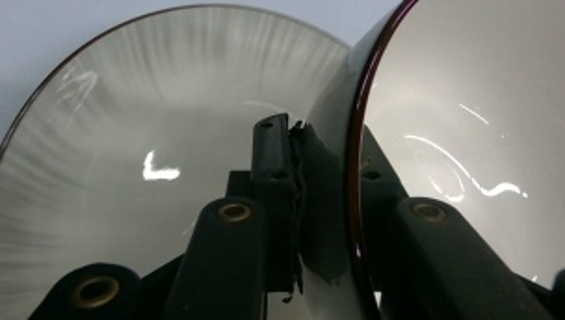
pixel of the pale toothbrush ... Not in the image
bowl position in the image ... (x=515, y=99)
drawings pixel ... Not visible
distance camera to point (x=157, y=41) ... 6.1 inches
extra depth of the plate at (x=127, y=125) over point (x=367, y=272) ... 3.1 inches
